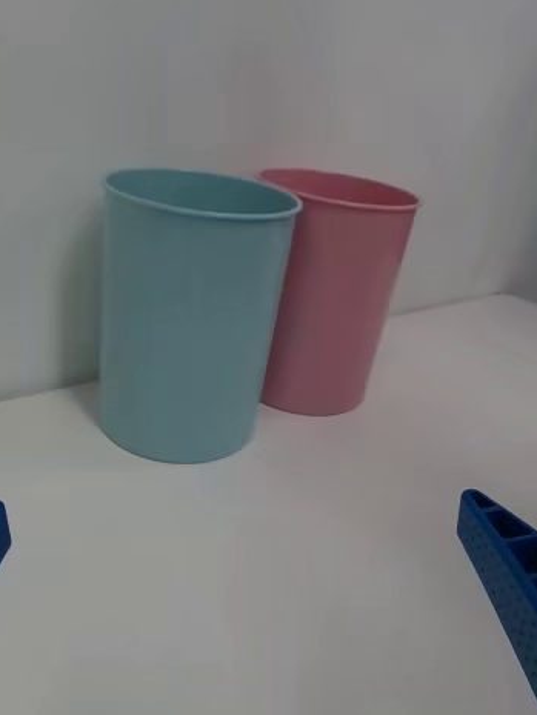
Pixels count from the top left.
**Say the depth of the pink bin at [342, 295]. In cm, please. Roughly is fine. Just the number.**
56

**camera to the spot at pixel [180, 191] distance pls
In cm, please. Roughly is fine. Just the number.**
56

**Out of the light blue bin at [188, 317] and the spot at pixel [511, 328], which one is the farther away?**
spot at pixel [511, 328]

**Find the depth of the spot at pixel [496, 165]. In cm, please. Roughly is fine. Just the number.**
91

**Please compute the straight-line distance between the pink bin at [342, 295] and the light blue bin at [188, 317]. In cm, please. Roughly is fine. Just the number.**
17

**How far does the camera sit from the spot at pixel [311, 423]? In cm, please. Roughly is fine. Just the number.**
60

